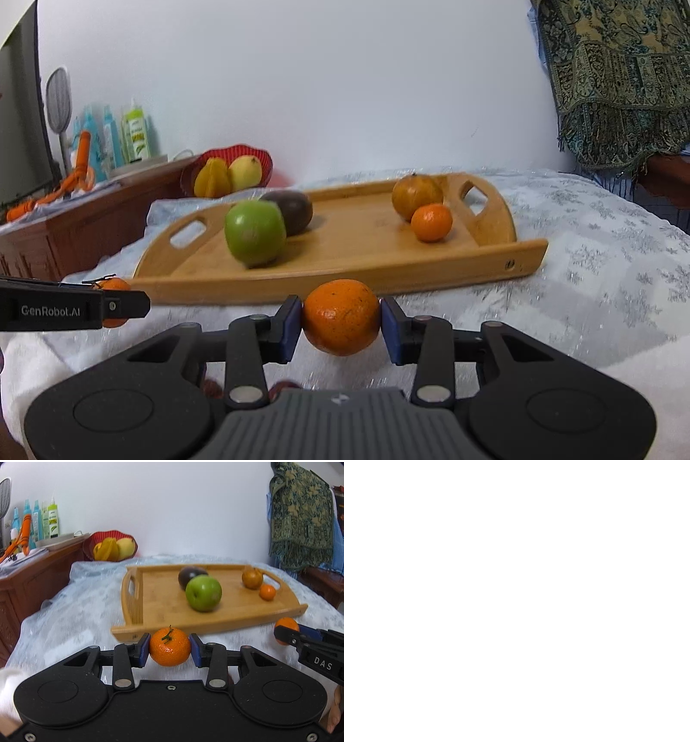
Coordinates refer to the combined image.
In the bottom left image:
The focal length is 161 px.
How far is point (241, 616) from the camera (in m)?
0.23
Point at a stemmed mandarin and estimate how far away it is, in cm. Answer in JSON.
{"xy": [170, 647], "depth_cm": 12.2}
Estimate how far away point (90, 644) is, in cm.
21.0
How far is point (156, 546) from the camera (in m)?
0.73
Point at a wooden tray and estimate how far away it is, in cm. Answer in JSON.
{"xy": [215, 621], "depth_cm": 21.9}
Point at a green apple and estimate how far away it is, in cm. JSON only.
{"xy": [204, 593], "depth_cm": 24.1}
